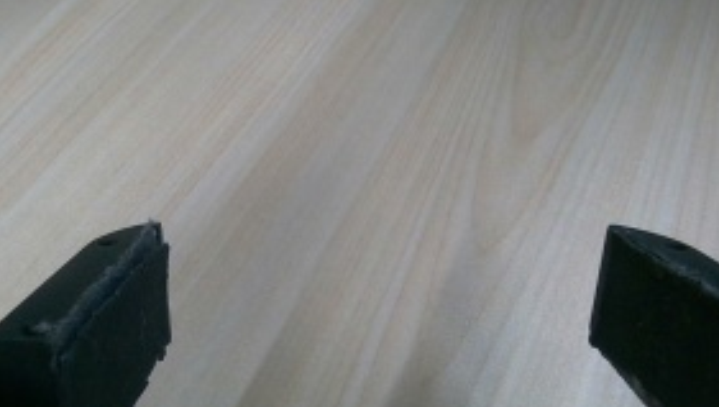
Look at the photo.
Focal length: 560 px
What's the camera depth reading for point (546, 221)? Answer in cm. around 16.3 cm
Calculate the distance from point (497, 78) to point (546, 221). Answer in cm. around 5.5 cm
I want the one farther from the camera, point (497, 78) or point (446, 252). point (497, 78)
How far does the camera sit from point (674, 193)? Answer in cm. around 17.3 cm
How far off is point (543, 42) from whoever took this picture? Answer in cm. around 20.1 cm
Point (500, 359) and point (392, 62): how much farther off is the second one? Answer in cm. around 4.9 cm
